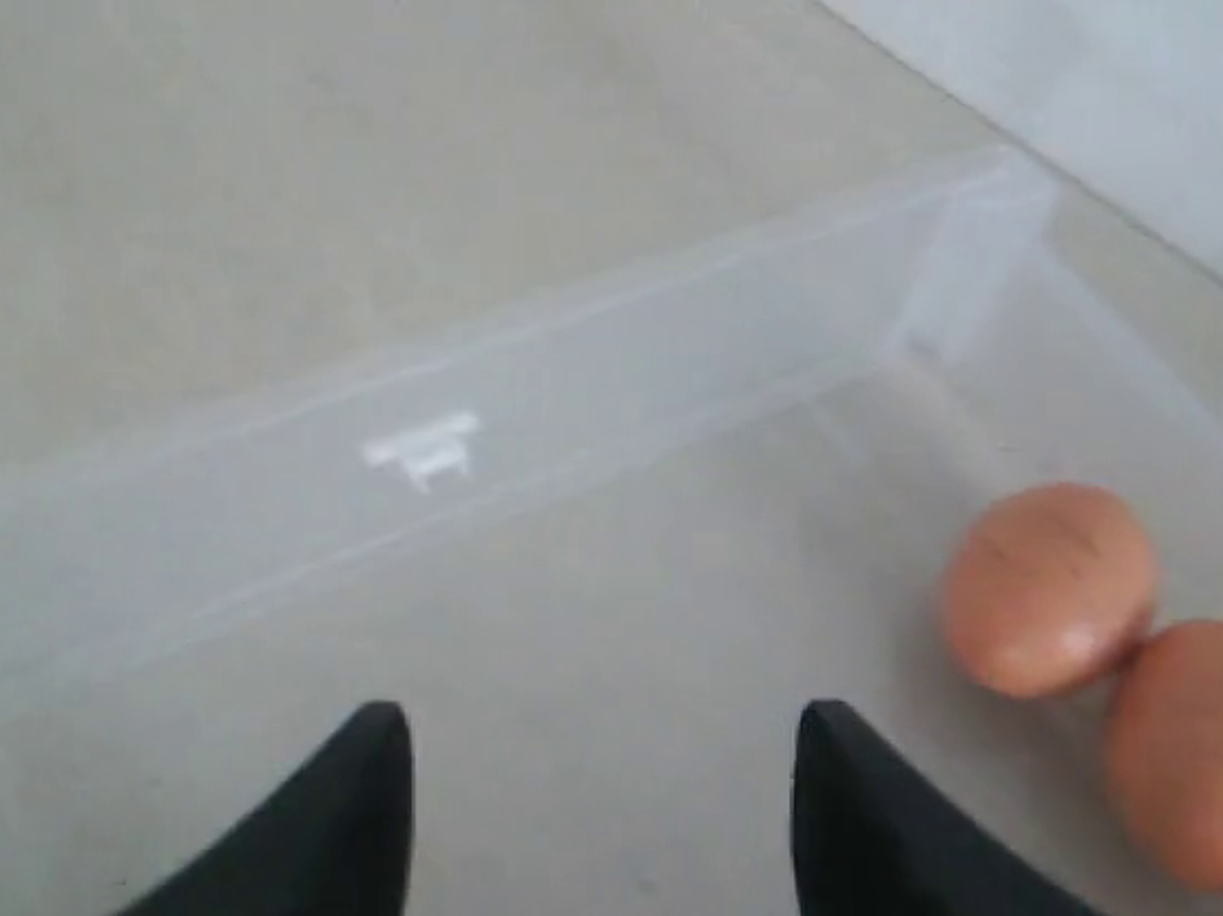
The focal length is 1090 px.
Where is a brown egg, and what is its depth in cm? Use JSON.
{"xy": [1213, 735], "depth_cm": 22.5}
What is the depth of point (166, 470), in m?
0.229
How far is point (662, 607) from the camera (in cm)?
28.7
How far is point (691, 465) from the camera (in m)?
0.316
